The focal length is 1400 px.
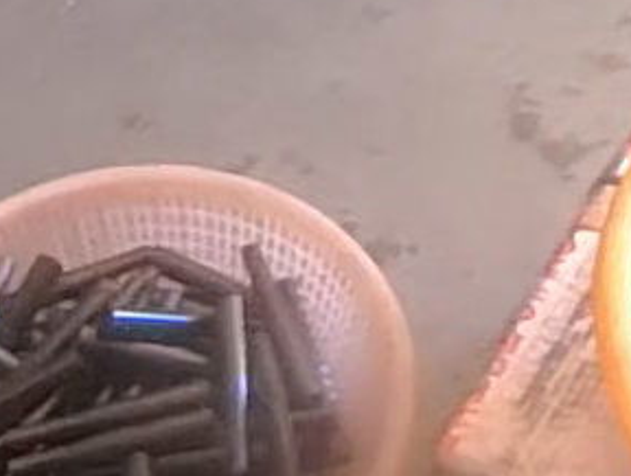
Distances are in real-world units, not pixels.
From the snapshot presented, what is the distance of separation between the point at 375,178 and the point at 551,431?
538 mm

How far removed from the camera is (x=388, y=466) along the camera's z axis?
3.167ft

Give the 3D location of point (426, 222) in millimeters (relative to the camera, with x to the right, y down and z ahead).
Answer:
(95, -13, 1210)

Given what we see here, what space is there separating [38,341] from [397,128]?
0.425 metres

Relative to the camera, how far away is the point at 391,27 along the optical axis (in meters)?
1.399

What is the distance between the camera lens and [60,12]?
1.421 meters

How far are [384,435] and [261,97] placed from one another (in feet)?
1.551

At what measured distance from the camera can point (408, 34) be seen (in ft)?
4.564

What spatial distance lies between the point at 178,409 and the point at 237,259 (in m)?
0.150

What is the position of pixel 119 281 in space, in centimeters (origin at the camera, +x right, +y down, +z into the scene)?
(-15.2, 3.4, 107.7)

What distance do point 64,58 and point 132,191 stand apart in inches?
12.77

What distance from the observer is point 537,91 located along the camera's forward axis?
51.46 inches

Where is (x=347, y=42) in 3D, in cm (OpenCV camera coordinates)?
(3.1, -19.5, 139.1)

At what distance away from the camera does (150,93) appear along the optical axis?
136.5 centimetres

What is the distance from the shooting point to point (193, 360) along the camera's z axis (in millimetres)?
1063

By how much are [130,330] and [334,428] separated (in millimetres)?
171

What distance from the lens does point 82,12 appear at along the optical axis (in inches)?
55.94

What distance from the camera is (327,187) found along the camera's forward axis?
1.249 meters
